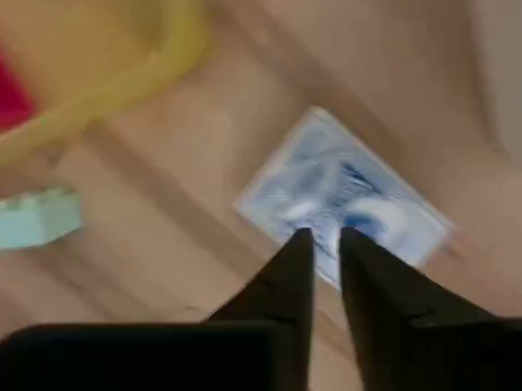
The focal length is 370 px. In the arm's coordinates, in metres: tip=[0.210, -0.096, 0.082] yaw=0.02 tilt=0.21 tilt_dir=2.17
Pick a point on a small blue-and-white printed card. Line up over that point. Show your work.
Small blue-and-white printed card: at (341, 201)
Going straight down, the gripper lands at: (338, 188)
Error right in the picture ≈ 0.003 m
Error up in the picture ≈ -0.007 m
Picture right, in the arm's axes = (cos(yaw), sin(yaw)) = (cos(0.02), sin(0.02)) = (1.000, 0.020)
Picture up, in the arm's axes = (-sin(yaw), cos(yaw)) = (-0.020, 1.000)
Move = error right × picture right + error up × picture up = 0.003 × (1.000, 0.020) + (-0.007) × (-0.020, 1.000) = (0.003, -0.007) m
Target = tip + move = (0.210, -0.096) + (0.003, -0.007) = (0.213, -0.103) m
Distance to move = √(0.003² + (-0.007)²) = 0.008 m
Lined up before moving (within 0.02 m)? 0.008 < 0.02, so yes
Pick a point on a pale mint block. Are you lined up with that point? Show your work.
Pale mint block: at (33, 217)
Going straight down, the gripper lands at: (338, 188)
Error right in the picture ≈ -0.157 m
Error up in the picture ≈ -0.013 m
Picture right, in the arm's axes = (cos(yaw), sin(yaw)) = (cos(0.02), sin(0.02)) = (1.000, 0.020)
Picture up, in the arm's axes = (-sin(yaw), cos(yaw)) = (-0.020, 1.000)
Move = error right × picture right + error up × picture up = -0.157 × (1.000, 0.020) + (-0.013) × (-0.020, 1.000) = (-0.157, -0.016) m
Target = tip + move = (0.210, -0.096) + (-0.157, -0.016) = (0.053, -0.112) m
Distance to move = √((-0.157)² + (-0.016)²) = 0.158 m
Lined up (within 0.02 m)? 0.158 ≥ 0.02, so no
